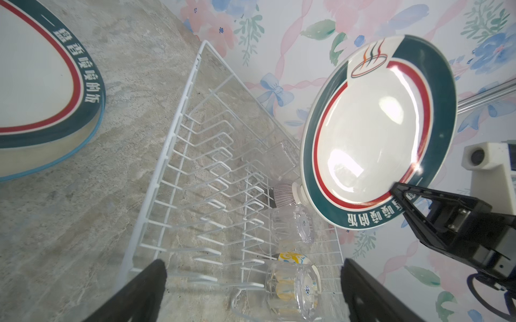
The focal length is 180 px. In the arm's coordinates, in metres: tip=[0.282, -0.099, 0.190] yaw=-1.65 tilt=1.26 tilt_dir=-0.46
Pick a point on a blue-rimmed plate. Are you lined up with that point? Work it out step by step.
Blue-rimmed plate: pixel (52, 93)
Spot straight below the gripper: (119, 287)
Offset right in the picture ≈ -0.128 m
Offset up in the picture ≈ 0.150 m
Picture right, in the arm's axes = (cos(yaw), sin(yaw)) = (cos(-1.65), sin(-1.65)) = (-0.079, -0.997)
Picture up, in the arm's axes = (-sin(yaw), cos(yaw)) = (0.997, -0.079)
Move = offset right × picture right + offset up × picture up = -0.128 × (-0.079, -0.997) + 0.150 × (0.997, -0.079) = (0.160, 0.116) m
Target = tip + move = (0.282, -0.099) + (0.160, 0.116) = (0.442, 0.017) m
Distance to move = √(0.160² + 0.116²) = 0.198 m
Lined up (within 0.02 m)? 0.198 ≥ 0.02, so no
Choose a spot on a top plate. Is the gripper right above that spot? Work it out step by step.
Top plate: pixel (375, 141)
Spot straight below the gripper: (119, 287)
Offset right in the picture ≈ 0.144 m
Offset up in the picture ≈ 0.138 m
Picture right, in the arm's axes = (cos(yaw), sin(yaw)) = (cos(-1.65), sin(-1.65)) = (-0.079, -0.997)
Picture up, in the arm's axes = (-sin(yaw), cos(yaw)) = (0.997, -0.079)
Move = offset right × picture right + offset up × picture up = 0.144 × (-0.079, -0.997) + 0.138 × (0.997, -0.079) = (0.126, -0.154) m
Target = tip + move = (0.282, -0.099) + (0.126, -0.154) = (0.408, -0.253) m
Distance to move = √(0.126² + (-0.154)²) = 0.199 m
Lined up (within 0.02 m)? 0.199 ≥ 0.02, so no
